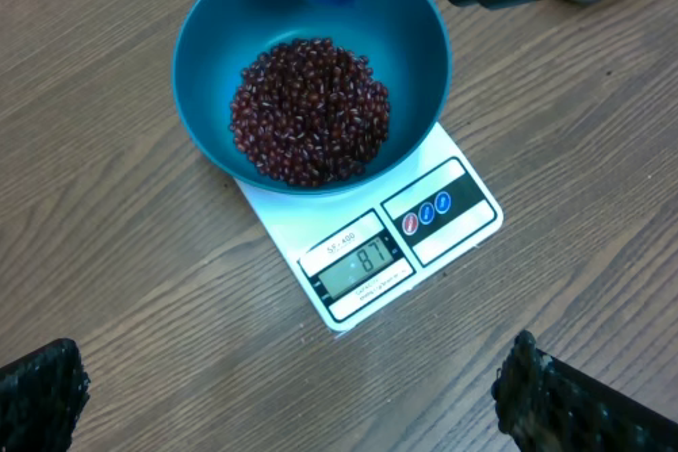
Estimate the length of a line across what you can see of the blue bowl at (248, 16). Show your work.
True size: about 16.6 cm
Edges: (173, 79), (449, 79)
Apparent size = 449 - 173 = 276 px
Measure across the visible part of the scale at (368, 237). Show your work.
True size: about 15.2 cm
Edges: (286, 260), (459, 149)
Apparent size = sqrt((459 - 286)^2 + (260 - 149)^2) = 206 px
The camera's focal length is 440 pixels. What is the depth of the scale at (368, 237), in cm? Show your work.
Distance from the camera = focal length * true size / apparent size = 440 * 15.2 / 206 = 32.5 cm
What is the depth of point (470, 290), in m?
0.322
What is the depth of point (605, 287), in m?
0.315
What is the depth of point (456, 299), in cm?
32.1
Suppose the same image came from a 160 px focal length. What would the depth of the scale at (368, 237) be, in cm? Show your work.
Distance from the camera = focal length * true size / apparent size = 160 * 15.2 / 206 = 11.8 cm
